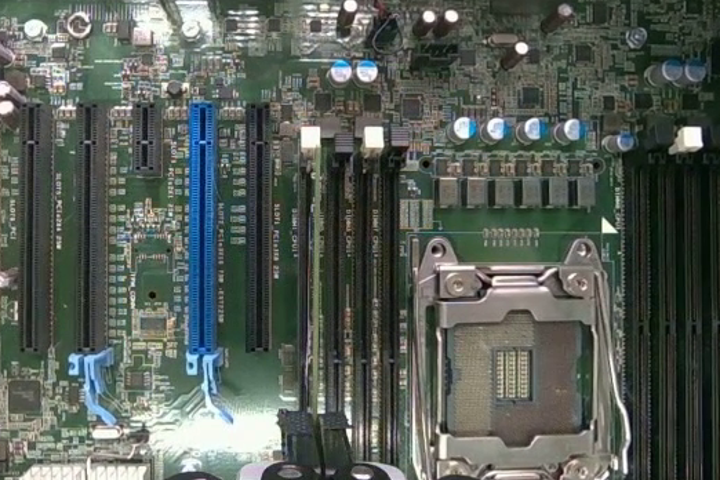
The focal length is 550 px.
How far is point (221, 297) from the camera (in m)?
0.205
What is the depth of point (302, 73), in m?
0.207
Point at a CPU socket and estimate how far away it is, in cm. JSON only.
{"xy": [516, 396], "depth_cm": 20.4}
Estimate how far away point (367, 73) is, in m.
0.198
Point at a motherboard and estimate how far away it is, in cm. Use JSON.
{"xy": [240, 213], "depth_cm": 20.6}
